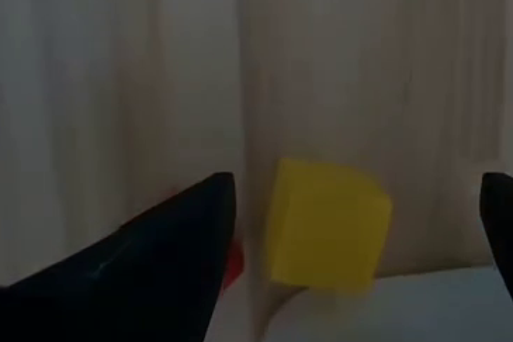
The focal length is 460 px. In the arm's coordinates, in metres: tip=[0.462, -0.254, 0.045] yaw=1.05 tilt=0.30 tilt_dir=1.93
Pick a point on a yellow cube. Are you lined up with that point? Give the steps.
Yellow cube: at (330, 209)
Going straight down, the gripper lands at: (321, 146)
Gap right in the image ~ -0.002 m
Gap up in the image ~ -0.012 m
Image right, in the arm's axes = (cos(yaw), sin(yaw)) = (cos(1.05), sin(1.05)) = (0.498, 0.867)
Image up, in the arm's axes = (-sin(yaw), cos(yaw)) = (-0.867, 0.498)
Move = gap right * image right + gap up * image up = -0.002 * (0.498, 0.867) + (-0.012) * (-0.867, 0.498) = (0.009, -0.008) m
Target = tip + move = (0.462, -0.254) + (0.009, -0.008) = (0.471, -0.262) m
Distance to move = sqrt(0.009**2 + (-0.008)**2) = 0.012 m
Lined up (within 0.02 m)? 0.012 < 0.02, so yes
